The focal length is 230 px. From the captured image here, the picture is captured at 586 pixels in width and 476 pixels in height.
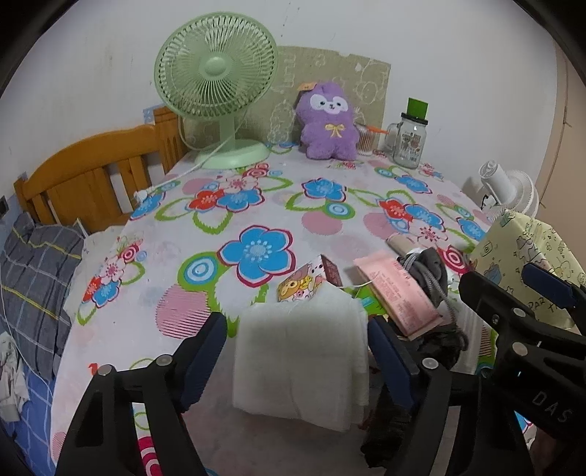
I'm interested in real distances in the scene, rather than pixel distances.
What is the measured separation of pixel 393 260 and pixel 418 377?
0.146 meters

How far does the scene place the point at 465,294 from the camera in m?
0.101

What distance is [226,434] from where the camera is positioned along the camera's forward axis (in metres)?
0.114

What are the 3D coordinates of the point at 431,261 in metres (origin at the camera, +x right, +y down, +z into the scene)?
(0.118, 0.005, 0.170)

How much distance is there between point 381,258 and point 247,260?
5.35 inches

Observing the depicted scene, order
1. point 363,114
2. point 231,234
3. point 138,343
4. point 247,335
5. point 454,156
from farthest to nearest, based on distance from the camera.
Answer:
point 454,156
point 363,114
point 231,234
point 138,343
point 247,335

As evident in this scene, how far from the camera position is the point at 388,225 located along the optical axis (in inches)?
11.73

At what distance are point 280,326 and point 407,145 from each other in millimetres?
543

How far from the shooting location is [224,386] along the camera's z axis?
0.140m

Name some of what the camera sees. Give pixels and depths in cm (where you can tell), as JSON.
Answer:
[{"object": "small printed box", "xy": [311, 278], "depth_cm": 16.9}, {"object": "pink packet", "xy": [399, 293], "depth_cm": 17.0}, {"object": "glass jar", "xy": [408, 141]}, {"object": "folded white cloth", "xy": [300, 352], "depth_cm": 10.6}, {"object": "green fan", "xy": [216, 95], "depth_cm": 28.8}, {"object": "cord", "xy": [426, 273]}]

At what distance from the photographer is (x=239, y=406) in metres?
0.118

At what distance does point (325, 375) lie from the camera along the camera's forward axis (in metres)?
0.098

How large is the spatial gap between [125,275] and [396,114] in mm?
734

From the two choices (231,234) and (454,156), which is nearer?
(231,234)

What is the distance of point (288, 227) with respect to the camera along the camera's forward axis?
0.280 metres

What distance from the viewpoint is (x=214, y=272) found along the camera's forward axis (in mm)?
220

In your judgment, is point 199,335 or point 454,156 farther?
point 454,156

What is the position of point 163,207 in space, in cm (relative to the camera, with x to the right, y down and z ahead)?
(-20.9, -7.7, 30.7)
